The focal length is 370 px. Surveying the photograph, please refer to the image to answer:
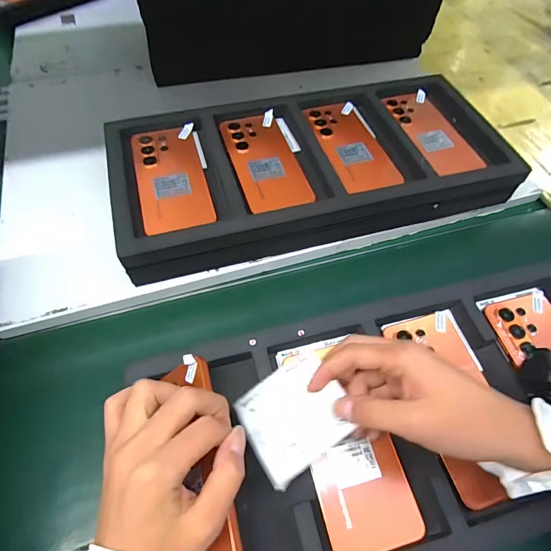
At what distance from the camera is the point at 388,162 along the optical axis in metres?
0.467

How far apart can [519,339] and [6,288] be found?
55.6 centimetres

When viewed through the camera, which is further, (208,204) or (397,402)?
(208,204)

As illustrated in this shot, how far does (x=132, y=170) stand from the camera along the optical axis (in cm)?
43.9

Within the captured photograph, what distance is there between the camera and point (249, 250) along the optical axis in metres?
0.426

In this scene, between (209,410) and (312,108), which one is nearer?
(209,410)

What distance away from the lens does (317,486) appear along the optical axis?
1.031ft

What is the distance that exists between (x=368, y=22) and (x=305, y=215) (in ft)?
1.557

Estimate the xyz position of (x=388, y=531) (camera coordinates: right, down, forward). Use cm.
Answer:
(9.0, 20.4, 29.7)

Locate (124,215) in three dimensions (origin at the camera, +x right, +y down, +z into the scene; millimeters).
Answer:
(-158, -63, 390)

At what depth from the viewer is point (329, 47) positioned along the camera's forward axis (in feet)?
2.268

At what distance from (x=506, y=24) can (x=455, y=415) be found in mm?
938

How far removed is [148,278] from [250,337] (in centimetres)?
13.1

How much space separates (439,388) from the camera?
0.258 m

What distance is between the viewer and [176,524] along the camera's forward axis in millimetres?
225

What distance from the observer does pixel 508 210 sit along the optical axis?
1.733ft

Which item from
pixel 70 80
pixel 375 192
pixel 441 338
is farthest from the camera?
pixel 70 80

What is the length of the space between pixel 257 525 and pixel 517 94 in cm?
76.5

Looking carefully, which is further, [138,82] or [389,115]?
[138,82]

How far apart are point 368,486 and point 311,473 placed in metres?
0.048

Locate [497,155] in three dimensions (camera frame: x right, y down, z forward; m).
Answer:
(0.280, -0.152, 0.471)

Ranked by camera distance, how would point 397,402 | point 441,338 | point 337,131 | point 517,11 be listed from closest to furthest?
point 397,402 → point 441,338 → point 337,131 → point 517,11

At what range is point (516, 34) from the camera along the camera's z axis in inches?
31.13
